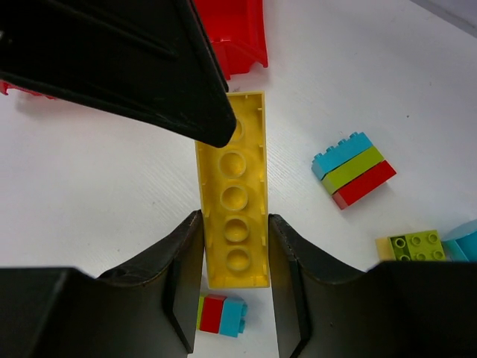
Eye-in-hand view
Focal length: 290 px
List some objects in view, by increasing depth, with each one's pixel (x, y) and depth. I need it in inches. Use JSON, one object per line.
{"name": "blue toy block", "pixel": [460, 243], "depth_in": 10.7}
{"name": "green toy block", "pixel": [425, 245], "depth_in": 11.0}
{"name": "blue toy block", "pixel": [232, 324], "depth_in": 11.2}
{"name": "red toy block", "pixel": [212, 308], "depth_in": 11.4}
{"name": "red toy block", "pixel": [348, 195], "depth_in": 12.0}
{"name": "blue toy block", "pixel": [346, 150], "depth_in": 12.5}
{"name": "red toy block", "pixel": [235, 29], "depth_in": 16.0}

